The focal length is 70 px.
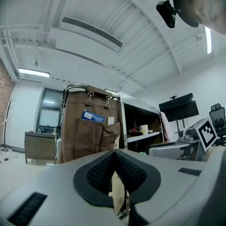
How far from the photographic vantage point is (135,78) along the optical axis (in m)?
2.952

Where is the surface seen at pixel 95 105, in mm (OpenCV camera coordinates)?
(-92, -40, 367)

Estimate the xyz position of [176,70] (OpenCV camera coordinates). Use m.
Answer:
(2.744, -1.870, 2.228)

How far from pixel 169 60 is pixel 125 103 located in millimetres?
3008

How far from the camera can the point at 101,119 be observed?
0.303 meters

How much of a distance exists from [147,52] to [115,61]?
3.546 feet

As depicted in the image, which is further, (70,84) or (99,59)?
(99,59)

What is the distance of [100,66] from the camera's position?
205.5 cm

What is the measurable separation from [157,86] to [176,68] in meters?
1.225

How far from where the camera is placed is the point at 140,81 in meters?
3.179

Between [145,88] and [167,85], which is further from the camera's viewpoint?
[145,88]

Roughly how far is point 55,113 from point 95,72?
7.678ft

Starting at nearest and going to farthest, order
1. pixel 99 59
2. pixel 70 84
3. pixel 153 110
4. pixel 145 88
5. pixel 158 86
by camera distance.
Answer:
pixel 70 84, pixel 153 110, pixel 99 59, pixel 158 86, pixel 145 88

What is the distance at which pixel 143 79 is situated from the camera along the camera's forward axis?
2.979 meters

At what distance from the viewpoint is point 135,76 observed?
2.832m

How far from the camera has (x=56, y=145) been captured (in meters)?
1.437

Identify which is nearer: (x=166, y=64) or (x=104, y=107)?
(x=104, y=107)

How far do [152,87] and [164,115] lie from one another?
9.730ft

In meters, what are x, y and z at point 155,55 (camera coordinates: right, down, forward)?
(1.406, -1.913, 1.791)

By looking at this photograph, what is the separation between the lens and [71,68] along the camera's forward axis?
193.5 cm

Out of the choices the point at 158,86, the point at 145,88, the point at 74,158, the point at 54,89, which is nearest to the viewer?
the point at 74,158

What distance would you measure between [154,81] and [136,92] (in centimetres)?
112.4

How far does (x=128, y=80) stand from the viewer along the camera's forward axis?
9.342 feet
